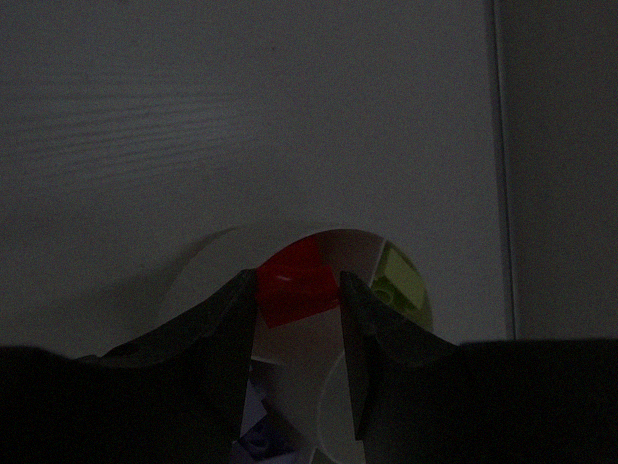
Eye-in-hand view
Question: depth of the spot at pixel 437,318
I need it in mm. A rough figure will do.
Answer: 380 mm

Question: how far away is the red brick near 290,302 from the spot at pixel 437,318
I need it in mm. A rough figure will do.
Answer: 279 mm

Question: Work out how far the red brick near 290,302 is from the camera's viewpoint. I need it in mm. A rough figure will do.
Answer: 142 mm

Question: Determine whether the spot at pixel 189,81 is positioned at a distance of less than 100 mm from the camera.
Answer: no

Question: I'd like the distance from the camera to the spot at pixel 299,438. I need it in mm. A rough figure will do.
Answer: 178 mm

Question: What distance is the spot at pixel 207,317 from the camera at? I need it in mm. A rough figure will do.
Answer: 96 mm

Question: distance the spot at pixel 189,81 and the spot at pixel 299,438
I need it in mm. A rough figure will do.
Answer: 202 mm

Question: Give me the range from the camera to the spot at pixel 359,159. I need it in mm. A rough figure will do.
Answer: 301 mm

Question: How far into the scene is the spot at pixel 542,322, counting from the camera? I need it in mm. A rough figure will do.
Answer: 512 mm

